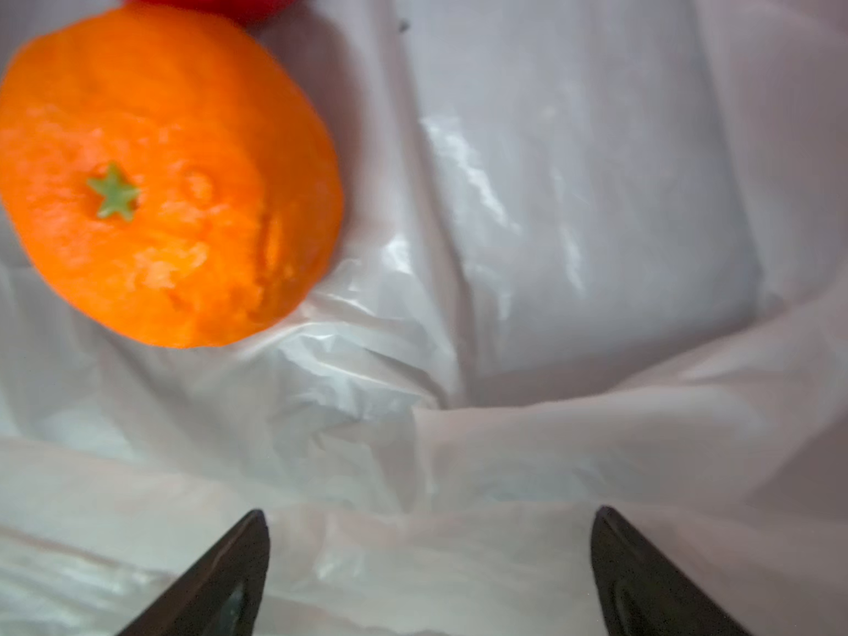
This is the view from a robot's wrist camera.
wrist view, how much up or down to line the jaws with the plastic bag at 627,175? up 7.6 centimetres
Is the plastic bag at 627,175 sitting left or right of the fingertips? right
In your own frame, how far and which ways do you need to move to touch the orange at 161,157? left 5.5 centimetres, up 8.3 centimetres, forward 1.9 centimetres
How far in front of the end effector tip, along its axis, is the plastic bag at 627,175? 5.6 centimetres
